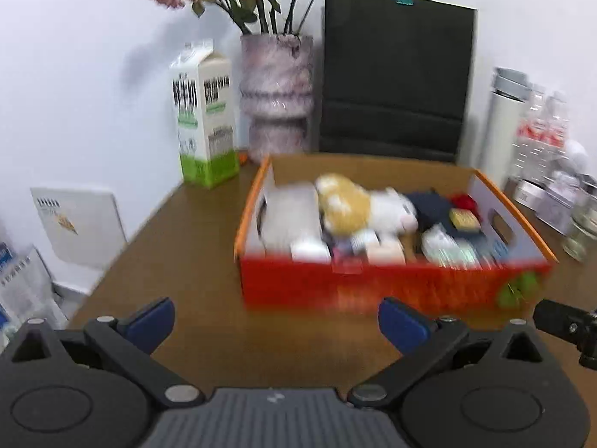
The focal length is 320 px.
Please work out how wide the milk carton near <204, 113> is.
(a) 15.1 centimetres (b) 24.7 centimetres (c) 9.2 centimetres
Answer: (c)
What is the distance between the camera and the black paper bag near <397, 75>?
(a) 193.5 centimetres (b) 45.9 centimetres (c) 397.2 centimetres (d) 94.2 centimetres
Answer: (b)
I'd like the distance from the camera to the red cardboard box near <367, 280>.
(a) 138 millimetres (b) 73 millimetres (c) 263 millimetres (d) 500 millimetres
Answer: (c)
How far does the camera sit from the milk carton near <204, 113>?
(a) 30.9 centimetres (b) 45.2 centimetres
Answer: (b)
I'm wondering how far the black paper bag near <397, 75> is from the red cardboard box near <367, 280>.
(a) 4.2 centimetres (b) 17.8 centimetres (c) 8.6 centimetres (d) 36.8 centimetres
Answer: (d)
